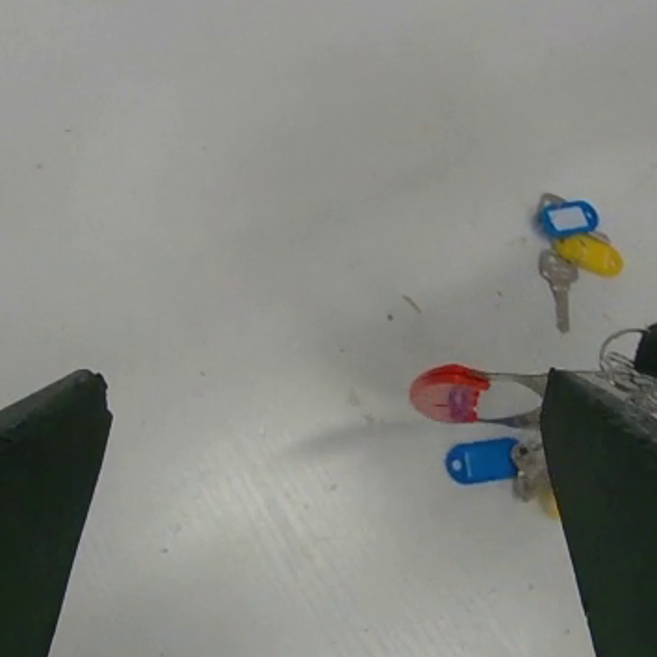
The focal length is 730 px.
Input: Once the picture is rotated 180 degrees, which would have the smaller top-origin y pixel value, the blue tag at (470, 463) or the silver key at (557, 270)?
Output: The blue tag.
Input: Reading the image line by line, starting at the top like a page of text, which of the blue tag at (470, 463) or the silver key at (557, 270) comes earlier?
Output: The silver key.
